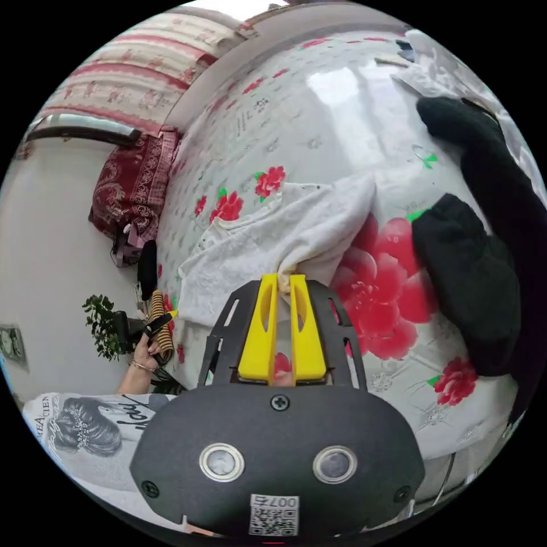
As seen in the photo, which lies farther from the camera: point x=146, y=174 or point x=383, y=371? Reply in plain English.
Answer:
My answer is point x=146, y=174.
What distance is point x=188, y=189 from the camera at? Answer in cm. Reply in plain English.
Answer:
The camera is 55.4 centimetres from point x=188, y=189.
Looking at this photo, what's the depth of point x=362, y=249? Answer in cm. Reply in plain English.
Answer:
Close to 17.9 centimetres.
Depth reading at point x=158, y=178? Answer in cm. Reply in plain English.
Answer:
The depth is 77.5 centimetres.
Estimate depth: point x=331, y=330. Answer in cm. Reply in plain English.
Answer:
The depth is 7.4 centimetres.
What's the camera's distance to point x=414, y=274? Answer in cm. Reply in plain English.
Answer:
Approximately 13.9 centimetres.
